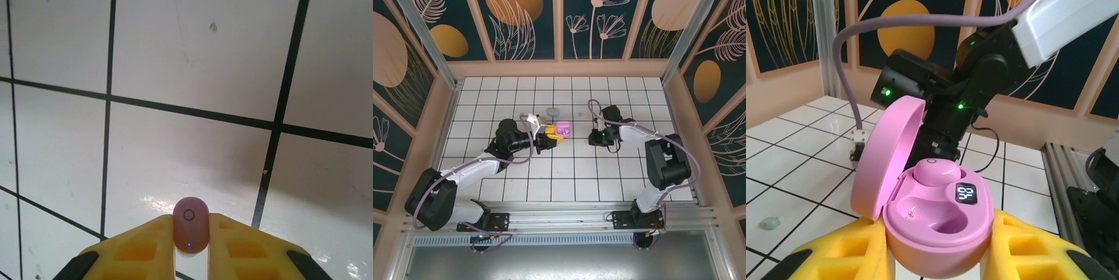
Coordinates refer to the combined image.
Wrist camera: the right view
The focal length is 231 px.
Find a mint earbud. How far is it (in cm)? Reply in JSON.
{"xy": [770, 222], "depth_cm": 33.0}
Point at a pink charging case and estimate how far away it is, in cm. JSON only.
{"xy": [938, 224], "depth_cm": 8.0}
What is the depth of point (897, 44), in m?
0.684
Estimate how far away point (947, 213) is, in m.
0.083
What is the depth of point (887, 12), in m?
0.649
